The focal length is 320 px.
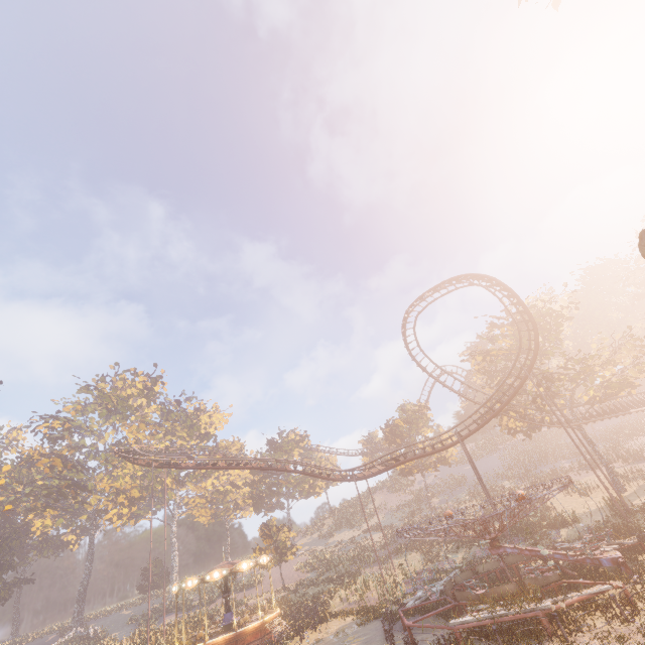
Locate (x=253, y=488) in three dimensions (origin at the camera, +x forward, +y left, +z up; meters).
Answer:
(61.44, 13.15, -31.58)

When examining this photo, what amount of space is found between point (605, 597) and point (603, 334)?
3254 inches

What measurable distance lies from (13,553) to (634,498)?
7350 centimetres

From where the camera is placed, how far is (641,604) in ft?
36.3

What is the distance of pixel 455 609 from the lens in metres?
15.5

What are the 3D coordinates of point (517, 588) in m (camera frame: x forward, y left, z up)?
(13.59, -8.22, -11.19)

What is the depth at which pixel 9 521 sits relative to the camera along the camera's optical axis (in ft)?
178

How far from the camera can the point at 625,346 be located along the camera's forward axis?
104 feet

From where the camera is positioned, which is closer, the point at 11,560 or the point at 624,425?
the point at 11,560

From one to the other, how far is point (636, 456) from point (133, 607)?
7722 cm

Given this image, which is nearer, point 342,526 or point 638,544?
point 638,544

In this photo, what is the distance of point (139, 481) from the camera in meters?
55.1

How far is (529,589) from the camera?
1346 cm

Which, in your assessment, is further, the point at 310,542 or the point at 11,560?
the point at 310,542

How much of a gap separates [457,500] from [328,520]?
3155 cm

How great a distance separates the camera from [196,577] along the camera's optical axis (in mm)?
23672

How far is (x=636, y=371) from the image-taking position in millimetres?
30344

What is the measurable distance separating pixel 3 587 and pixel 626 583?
213 ft

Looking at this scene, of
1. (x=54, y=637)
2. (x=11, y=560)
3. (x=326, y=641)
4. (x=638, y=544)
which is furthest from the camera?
(x=54, y=637)

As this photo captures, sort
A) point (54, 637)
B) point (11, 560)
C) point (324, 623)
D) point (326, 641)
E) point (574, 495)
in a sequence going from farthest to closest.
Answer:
point (54, 637)
point (11, 560)
point (574, 495)
point (324, 623)
point (326, 641)

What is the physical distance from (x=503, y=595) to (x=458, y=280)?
84.3 feet

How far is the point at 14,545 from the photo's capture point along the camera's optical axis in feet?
153

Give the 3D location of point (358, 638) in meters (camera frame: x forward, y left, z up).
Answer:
(17.88, -1.98, -17.51)
